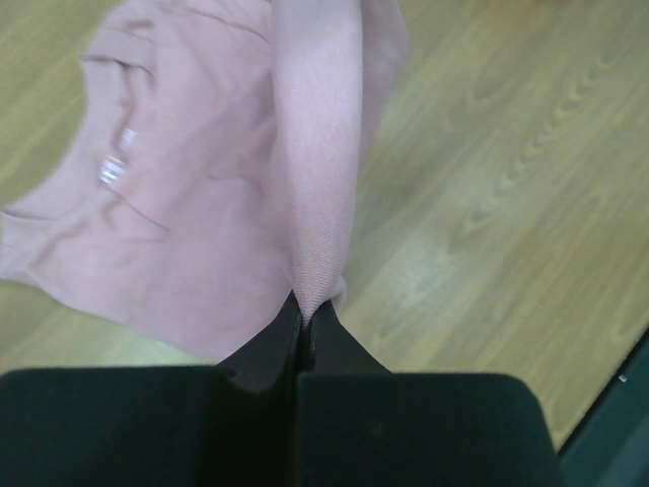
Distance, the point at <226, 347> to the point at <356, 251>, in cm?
Somewhere around 12.5 cm.
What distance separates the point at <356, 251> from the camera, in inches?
Roughly 12.7 in from the viewpoint.
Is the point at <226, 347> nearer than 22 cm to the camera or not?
No.
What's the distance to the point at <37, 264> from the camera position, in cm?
About 28.7 cm from the camera.
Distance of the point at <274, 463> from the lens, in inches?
Around 2.5 in.
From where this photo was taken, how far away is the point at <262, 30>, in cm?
It's roughly 31.7 cm from the lens.
